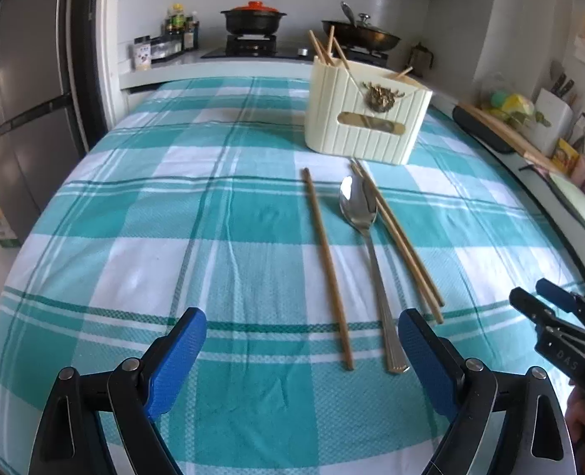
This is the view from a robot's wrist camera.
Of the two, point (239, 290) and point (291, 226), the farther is point (291, 226).
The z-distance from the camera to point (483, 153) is 49.9 cm.
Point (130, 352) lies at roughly 13.9 cm from the camera.
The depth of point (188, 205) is 24.6 cm.
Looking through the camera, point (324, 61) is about 33.1 cm away.
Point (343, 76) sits 26.3 cm from the camera.
